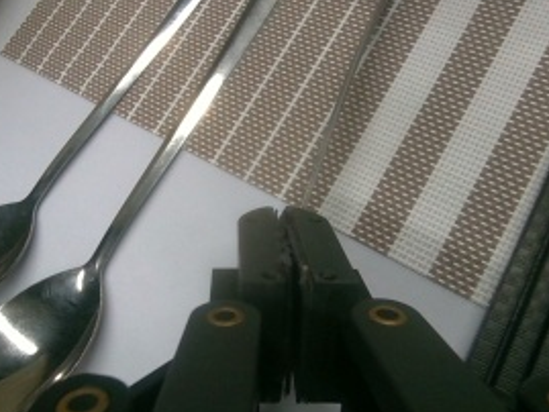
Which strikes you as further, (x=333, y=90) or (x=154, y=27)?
(x=154, y=27)

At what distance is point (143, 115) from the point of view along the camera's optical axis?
154 millimetres

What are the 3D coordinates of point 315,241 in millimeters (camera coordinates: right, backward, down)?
(8, -88, 7)

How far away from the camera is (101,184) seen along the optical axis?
14.8 cm

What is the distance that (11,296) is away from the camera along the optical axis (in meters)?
0.140

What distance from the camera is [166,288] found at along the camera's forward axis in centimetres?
13.2

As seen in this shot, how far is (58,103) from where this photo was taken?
0.163 meters

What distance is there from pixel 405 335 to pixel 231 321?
26mm

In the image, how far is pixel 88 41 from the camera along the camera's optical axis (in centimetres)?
17.0

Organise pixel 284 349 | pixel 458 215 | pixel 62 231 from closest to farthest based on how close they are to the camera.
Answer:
1. pixel 284 349
2. pixel 458 215
3. pixel 62 231

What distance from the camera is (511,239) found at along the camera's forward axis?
0.392 ft

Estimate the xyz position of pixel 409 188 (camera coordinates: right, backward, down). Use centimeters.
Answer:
(3.8, -12.8, -0.5)

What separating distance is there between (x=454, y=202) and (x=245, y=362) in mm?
86

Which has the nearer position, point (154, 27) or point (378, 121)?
point (378, 121)

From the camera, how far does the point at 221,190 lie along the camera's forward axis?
13.9cm

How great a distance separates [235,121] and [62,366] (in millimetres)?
91

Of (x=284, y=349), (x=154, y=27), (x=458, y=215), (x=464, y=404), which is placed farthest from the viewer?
(x=154, y=27)

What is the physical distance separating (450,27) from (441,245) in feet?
0.228

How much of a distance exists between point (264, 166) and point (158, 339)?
0.201 ft

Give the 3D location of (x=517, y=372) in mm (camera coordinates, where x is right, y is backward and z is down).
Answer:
(56, -106, 39)

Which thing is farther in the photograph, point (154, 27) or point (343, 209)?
point (154, 27)

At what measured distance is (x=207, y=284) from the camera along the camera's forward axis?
130 mm

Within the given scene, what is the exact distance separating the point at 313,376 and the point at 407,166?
0.074m
